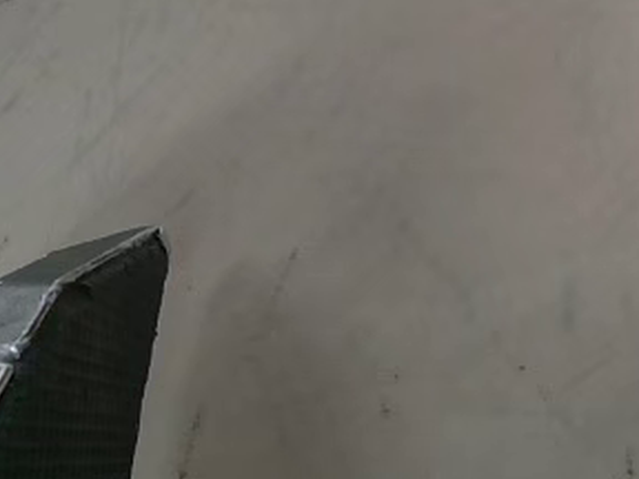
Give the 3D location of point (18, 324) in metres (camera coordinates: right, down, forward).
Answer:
(-0.024, 0.007, 0.075)

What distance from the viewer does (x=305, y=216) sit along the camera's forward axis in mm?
119

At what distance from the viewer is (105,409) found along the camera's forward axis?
0.087 m

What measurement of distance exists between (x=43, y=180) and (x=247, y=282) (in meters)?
0.033

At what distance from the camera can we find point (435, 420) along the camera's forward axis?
0.354 feet

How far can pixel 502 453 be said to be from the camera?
0.346 feet

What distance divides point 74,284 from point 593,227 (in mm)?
68

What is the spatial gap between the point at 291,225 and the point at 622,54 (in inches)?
2.12

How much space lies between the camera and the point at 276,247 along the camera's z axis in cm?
11.8

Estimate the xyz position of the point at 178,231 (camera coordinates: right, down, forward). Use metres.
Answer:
(-0.019, -0.001, 0.121)

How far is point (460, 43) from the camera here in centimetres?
12.6

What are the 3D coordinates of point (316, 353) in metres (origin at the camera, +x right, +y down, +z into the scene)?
(0.000, 0.014, 0.113)

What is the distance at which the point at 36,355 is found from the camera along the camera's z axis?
7.4 centimetres

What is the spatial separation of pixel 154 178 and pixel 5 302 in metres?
0.048

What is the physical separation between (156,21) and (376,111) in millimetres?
38

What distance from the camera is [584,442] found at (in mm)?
105

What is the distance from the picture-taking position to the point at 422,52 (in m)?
0.126

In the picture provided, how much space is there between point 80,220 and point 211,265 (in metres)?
0.019
